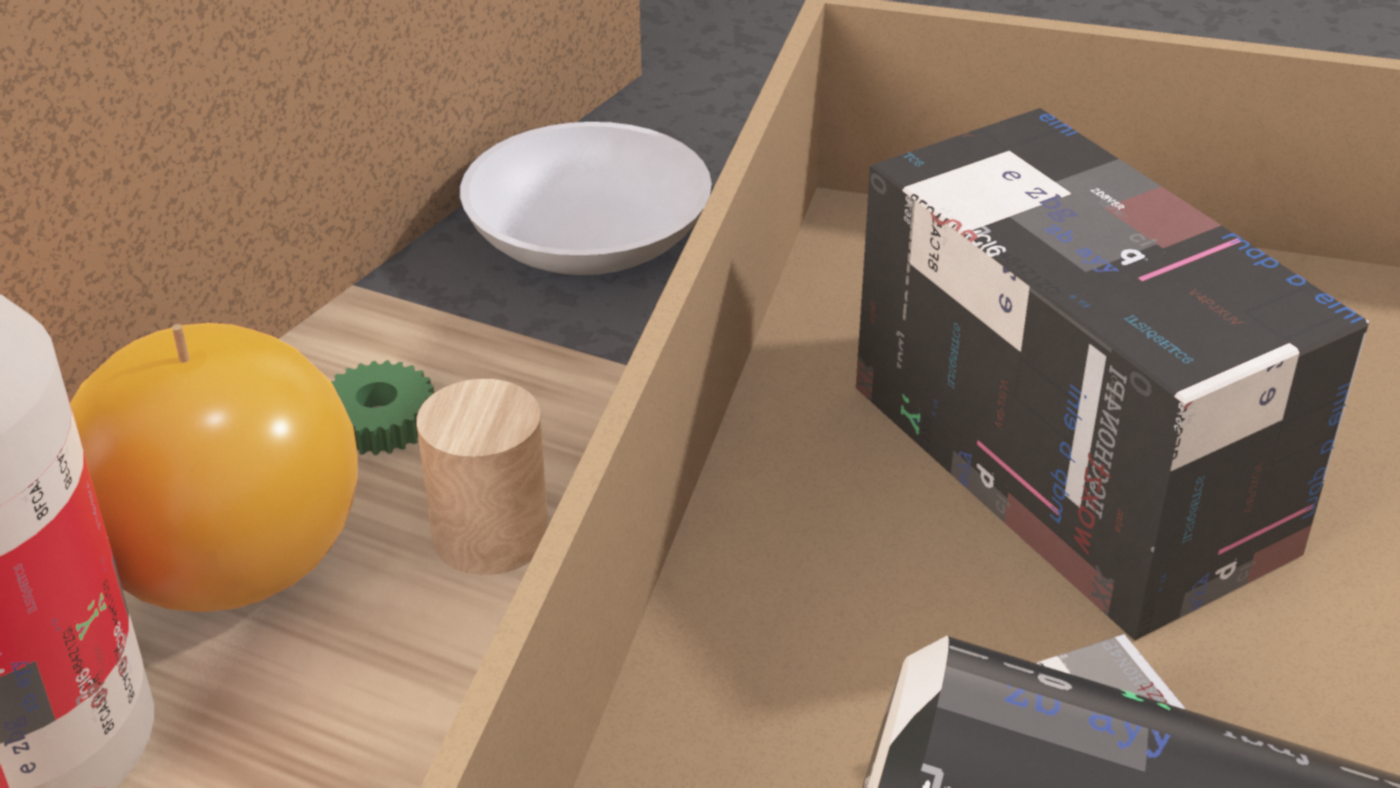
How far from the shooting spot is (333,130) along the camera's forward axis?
568 mm

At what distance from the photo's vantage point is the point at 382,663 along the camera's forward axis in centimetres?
46.9

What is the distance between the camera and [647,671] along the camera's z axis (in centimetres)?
46.2

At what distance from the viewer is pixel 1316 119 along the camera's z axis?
58.1 centimetres

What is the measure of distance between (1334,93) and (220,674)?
38.3 centimetres

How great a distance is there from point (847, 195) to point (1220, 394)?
23.7 cm

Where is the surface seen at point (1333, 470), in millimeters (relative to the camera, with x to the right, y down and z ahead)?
(184, 22, 523)

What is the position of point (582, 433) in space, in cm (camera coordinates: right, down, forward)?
(-3.5, 1.2, 54.2)

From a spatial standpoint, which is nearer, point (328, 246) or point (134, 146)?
point (134, 146)

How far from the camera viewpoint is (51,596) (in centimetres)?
39.6

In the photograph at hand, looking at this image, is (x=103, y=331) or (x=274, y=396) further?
(x=103, y=331)

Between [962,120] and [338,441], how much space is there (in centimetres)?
25.8

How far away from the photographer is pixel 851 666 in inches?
18.24

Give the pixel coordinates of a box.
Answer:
(1101, 364)

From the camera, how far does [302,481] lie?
45.2 cm

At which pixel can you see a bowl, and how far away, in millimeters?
(586, 196), 642 millimeters

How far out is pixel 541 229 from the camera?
625mm

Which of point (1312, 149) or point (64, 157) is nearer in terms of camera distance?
point (64, 157)
